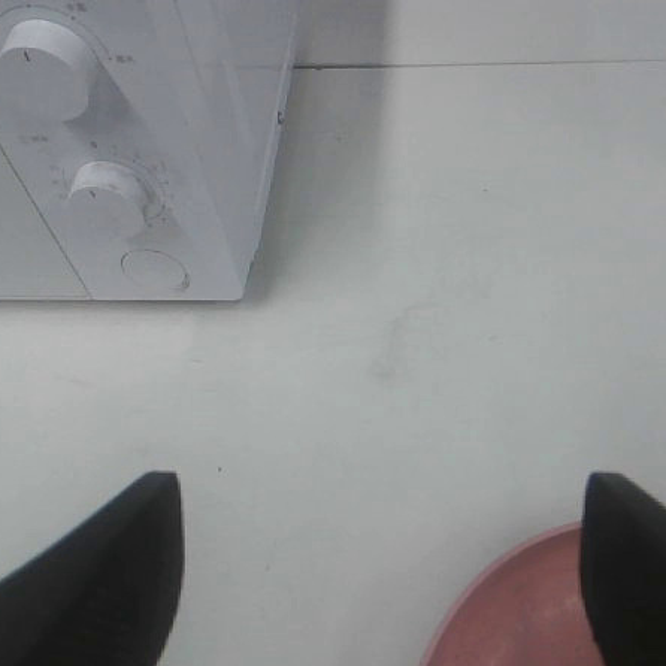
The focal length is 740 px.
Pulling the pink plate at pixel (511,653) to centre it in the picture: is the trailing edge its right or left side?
right

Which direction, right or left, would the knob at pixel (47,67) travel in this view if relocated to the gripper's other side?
right

